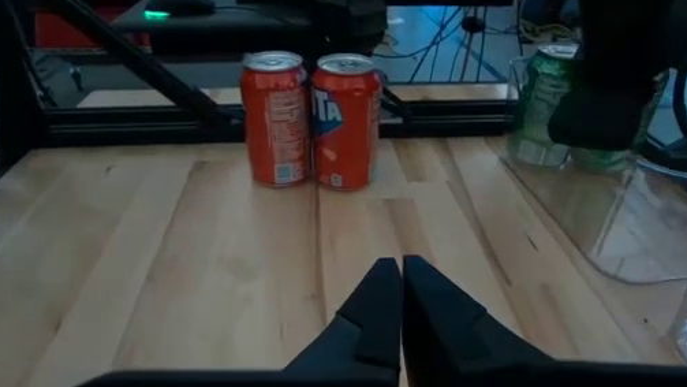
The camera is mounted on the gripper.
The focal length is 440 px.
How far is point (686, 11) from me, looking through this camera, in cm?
31.5 centimeters.
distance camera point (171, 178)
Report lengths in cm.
46.9 centimeters.
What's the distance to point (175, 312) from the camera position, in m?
0.316 meters.
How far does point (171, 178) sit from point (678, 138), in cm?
56.8 centimeters.
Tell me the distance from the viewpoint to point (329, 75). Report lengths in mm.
393 millimeters.
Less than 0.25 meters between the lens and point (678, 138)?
Nope.
